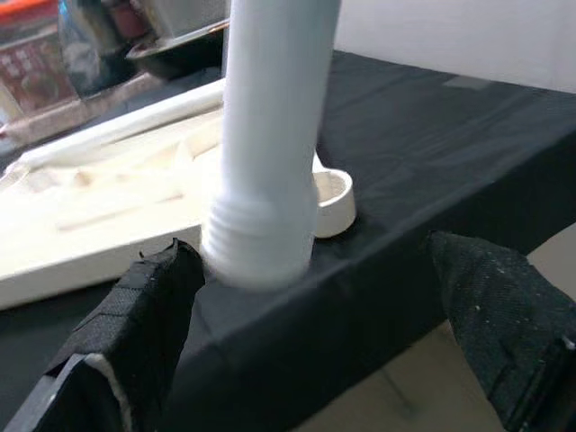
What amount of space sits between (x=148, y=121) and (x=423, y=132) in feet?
1.276

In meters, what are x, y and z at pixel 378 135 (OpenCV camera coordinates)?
(0.101, -0.089, 0.418)

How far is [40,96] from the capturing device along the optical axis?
3.467 feet

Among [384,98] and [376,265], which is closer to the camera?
[376,265]

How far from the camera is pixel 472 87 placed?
44.8cm

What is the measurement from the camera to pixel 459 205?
29.0cm

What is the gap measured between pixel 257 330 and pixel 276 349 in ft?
0.061

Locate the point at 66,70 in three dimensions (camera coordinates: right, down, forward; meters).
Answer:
(-0.645, -0.410, 1.051)

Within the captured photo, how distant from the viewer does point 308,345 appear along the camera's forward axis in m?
0.259

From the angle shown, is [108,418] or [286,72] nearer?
[108,418]

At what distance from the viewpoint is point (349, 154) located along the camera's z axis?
402 millimetres

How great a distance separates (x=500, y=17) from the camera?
0.445m

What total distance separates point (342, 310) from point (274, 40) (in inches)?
8.37

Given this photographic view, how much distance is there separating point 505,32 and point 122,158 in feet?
1.719

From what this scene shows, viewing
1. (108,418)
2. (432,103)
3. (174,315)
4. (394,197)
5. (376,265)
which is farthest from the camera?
(432,103)

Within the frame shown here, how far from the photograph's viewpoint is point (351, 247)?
0.285m

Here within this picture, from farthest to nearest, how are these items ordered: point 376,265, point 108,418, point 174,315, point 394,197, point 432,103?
point 432,103 > point 394,197 > point 376,265 > point 174,315 > point 108,418

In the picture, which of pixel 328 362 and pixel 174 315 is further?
pixel 328 362

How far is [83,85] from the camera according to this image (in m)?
1.072

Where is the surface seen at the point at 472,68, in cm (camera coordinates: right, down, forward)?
(25.5, -20.1, 50.9)

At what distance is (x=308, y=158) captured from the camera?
9.2 cm

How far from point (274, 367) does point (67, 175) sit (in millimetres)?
439

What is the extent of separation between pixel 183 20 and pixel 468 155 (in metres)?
0.749
